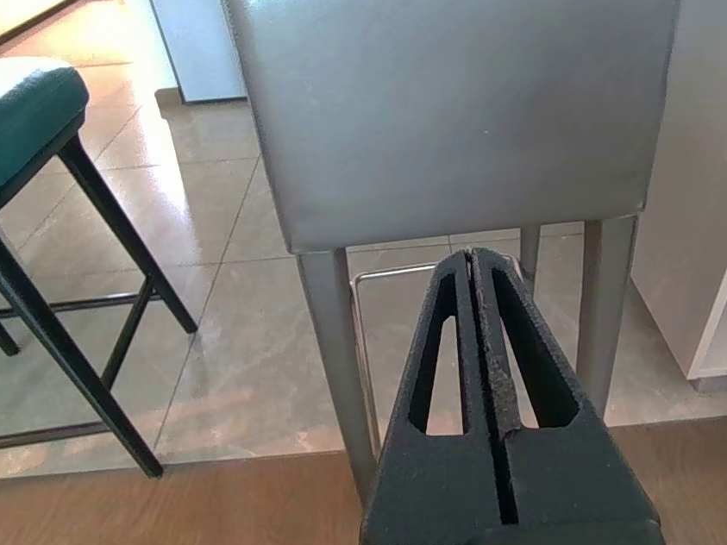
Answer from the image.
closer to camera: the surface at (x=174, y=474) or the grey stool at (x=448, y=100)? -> grey stool at (x=448, y=100)
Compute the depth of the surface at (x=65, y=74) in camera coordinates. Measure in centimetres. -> 91.5
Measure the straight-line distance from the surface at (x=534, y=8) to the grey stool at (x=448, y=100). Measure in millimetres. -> 102
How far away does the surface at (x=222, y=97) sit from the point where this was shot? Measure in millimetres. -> 2436
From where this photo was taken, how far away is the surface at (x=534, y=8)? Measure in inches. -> 17.5
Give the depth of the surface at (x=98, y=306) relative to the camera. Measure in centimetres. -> 125.9
